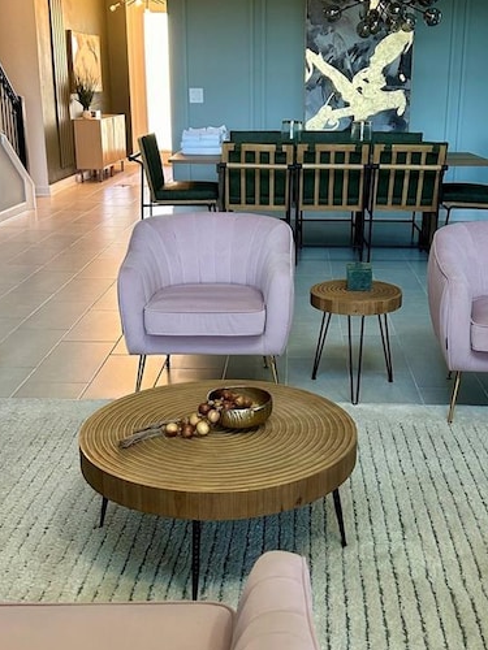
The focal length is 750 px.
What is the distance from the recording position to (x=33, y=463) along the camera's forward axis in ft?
8.91

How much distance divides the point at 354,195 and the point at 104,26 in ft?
23.3

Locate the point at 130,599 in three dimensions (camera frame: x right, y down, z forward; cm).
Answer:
(-29, 72, 199)

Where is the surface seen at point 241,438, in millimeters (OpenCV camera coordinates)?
(-6, 319, 2115)

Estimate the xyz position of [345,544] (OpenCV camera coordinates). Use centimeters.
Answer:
(30, 64, 220)

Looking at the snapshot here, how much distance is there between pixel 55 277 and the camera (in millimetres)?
5237

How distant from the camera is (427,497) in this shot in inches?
96.2

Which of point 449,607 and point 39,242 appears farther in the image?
point 39,242

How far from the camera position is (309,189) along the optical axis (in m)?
5.52

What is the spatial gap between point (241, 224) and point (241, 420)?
1.46 metres

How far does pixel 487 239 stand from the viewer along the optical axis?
3202 mm

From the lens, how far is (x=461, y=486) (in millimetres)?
2504

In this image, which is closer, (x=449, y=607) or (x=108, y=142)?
(x=449, y=607)

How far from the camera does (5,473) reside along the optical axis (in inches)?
104

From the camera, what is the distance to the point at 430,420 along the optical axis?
2.99 metres

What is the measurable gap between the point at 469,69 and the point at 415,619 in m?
6.34

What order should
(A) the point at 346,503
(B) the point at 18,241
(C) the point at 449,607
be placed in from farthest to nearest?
(B) the point at 18,241 → (A) the point at 346,503 → (C) the point at 449,607

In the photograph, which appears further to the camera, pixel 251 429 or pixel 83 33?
pixel 83 33

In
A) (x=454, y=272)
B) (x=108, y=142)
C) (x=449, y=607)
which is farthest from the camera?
(x=108, y=142)

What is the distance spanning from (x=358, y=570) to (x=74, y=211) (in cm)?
636

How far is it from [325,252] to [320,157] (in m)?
0.84

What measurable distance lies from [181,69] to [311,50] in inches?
50.0

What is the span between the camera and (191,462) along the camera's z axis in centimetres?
198
